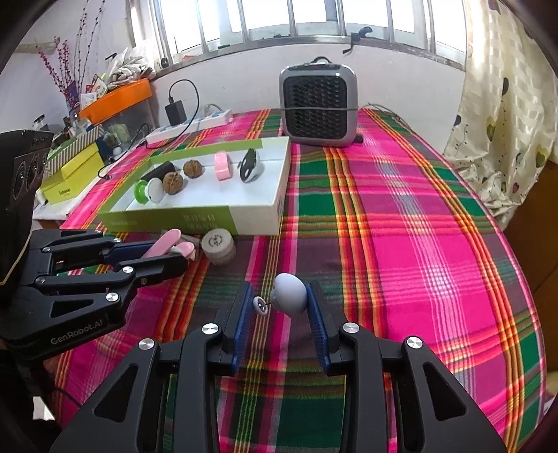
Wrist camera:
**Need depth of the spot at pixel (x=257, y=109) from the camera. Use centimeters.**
57.7 cm

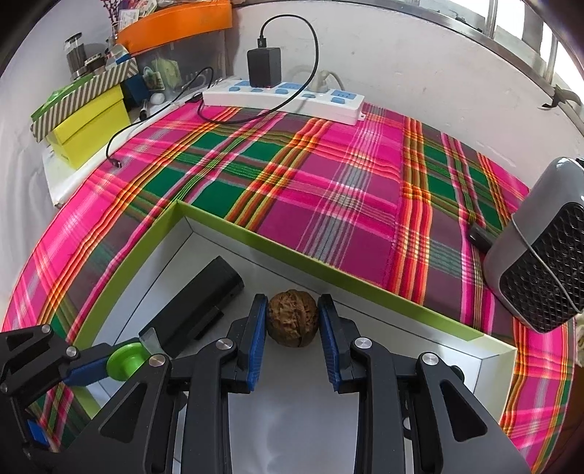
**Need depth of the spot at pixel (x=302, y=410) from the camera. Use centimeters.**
9.7 cm

